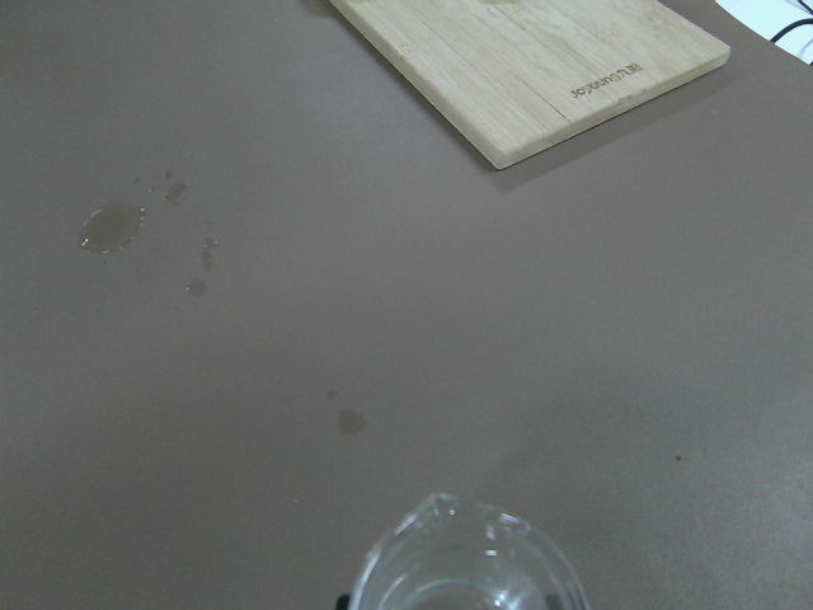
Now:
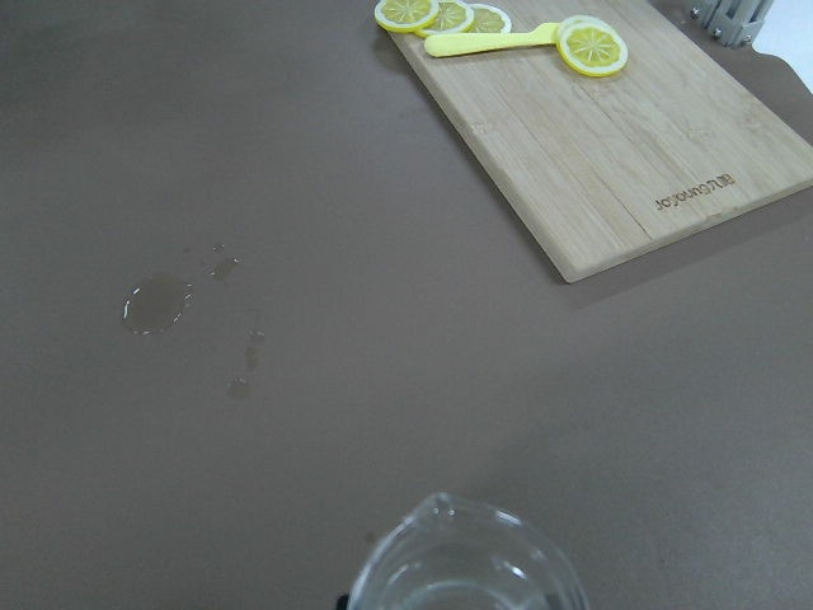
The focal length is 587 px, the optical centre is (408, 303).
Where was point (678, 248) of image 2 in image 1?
[597, 131]
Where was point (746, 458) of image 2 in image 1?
[672, 292]
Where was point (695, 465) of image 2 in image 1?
[627, 303]
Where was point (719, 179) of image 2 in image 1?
[628, 68]
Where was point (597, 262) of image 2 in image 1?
[521, 145]
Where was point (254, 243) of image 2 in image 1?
[201, 168]
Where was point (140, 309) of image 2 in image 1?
[97, 233]
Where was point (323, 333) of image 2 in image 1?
[273, 234]
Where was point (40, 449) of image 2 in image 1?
[10, 358]
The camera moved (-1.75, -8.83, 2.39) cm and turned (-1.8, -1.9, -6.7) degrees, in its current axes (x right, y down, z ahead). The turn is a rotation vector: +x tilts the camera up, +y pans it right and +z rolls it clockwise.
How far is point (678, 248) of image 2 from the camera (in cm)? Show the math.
Match in image 1: (597, 131)
Lens distortion: small
Without the rotation = (597, 131) rotated by (1.8, 1.9, 6.7) degrees = (641, 134)
Shift in y = 134 - 248 = -114 px
Pixels from centre = 134 - 303 = -169 px
Depth = (focal length × move down - pixels from centre × move ahead) / shift = (587 × (-8.83) - (-169) × 2.39) / (-114) = (-5183.21 - (-403.91)) / (-114) = -4779.3 / (-114) = 41.9 cm
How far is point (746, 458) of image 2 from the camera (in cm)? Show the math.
Match in image 1: (672, 292)
Lens distortion: small
Without the rotation = (672, 292) rotated by (1.8, 1.9, 6.7) degrees = (696, 306)
Shift in y = 306 - 458 = -152 px
Pixels from centre = 306 - 303 = 3 px
Depth = (focal length × move down - pixels from centre × move ahead) / shift = (587 × (-8.83) - 3 × 2.39) / (-152) = (-5183.21 - 7.17) / (-152) = -5190.38 / (-152) = 34.1 cm
